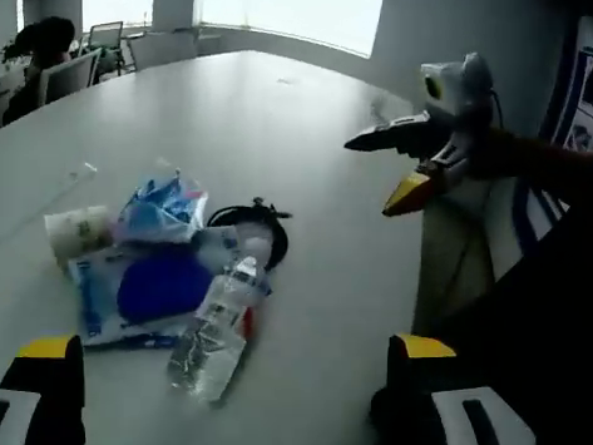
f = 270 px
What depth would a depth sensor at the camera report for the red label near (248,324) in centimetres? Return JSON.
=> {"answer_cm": 24.1}
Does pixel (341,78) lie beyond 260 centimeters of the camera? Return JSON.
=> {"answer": false}
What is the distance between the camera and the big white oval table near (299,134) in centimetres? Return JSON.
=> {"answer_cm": 61.9}
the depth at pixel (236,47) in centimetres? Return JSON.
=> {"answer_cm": 210.2}
